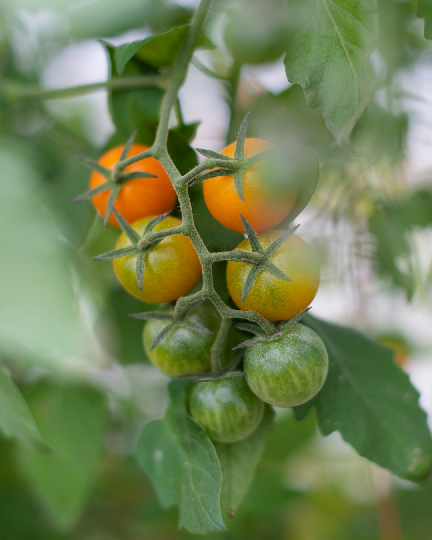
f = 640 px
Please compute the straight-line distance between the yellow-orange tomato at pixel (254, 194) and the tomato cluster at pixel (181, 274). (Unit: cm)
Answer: Roughly 3.6 centimetres
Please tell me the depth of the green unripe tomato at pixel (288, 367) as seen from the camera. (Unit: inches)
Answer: Roughly 7.7 inches
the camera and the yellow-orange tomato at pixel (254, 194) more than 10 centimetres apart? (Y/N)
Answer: Y
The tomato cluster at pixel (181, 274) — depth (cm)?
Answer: Roughly 20.8 centimetres
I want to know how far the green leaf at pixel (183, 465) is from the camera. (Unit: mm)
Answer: Roughly 220 millimetres
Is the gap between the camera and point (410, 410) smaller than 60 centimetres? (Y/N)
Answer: Y
